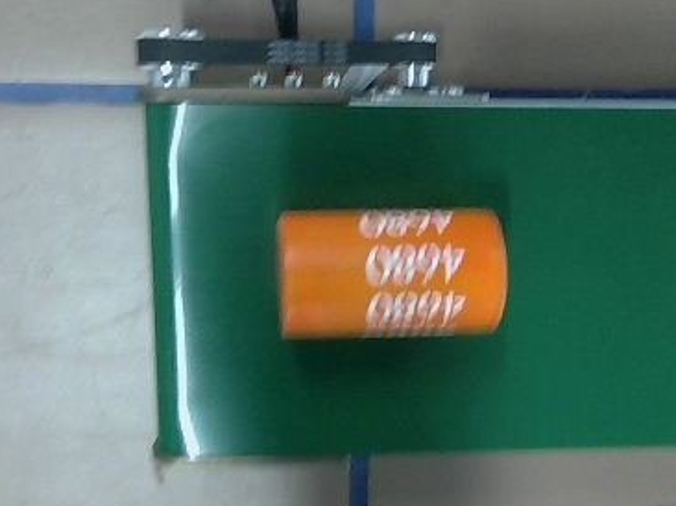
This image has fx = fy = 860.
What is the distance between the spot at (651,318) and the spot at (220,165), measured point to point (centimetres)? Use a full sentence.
The direct distance between the spot at (651,318) and the spot at (220,165) works out to 19 centimetres.
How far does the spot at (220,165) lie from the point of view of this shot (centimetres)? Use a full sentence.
The z-distance from the camera to the spot at (220,165) is 33 centimetres.
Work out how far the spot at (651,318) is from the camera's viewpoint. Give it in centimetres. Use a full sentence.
In this image, the depth of the spot at (651,318) is roughly 36 centimetres.
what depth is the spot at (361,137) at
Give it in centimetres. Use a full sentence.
The z-distance from the camera to the spot at (361,137) is 33 centimetres.
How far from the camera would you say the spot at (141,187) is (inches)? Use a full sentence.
From the lens, the spot at (141,187) is about 16 inches away.
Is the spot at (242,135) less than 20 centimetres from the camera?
No.
